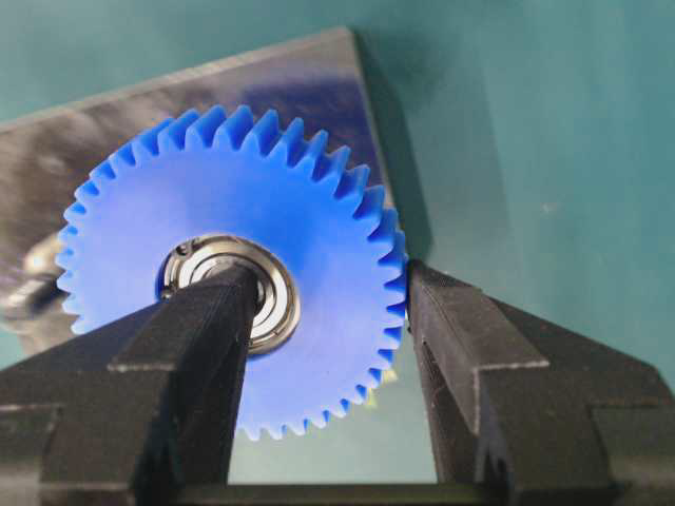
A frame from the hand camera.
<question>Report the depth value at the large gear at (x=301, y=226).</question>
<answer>14.6 cm</answer>
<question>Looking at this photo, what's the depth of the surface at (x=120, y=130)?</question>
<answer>23.4 cm</answer>
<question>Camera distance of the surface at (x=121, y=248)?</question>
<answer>15.3 cm</answer>
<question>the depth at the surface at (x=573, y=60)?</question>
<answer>23.2 cm</answer>
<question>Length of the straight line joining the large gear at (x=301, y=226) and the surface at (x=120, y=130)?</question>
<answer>11.6 cm</answer>
